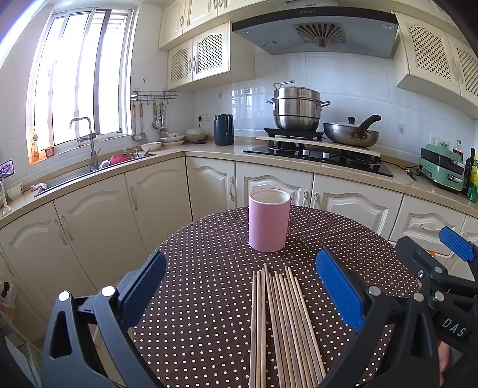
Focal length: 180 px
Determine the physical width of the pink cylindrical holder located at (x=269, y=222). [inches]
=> Approximately 3.4 in
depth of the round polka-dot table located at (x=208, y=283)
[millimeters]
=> Approximately 294 mm
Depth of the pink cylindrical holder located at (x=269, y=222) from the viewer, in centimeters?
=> Approximately 36.9 cm
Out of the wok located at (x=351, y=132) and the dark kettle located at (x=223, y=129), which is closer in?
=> The wok
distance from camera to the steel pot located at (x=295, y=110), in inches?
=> Approximately 34.3 in
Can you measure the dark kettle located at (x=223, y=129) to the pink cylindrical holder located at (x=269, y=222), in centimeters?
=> Approximately 105.4 cm
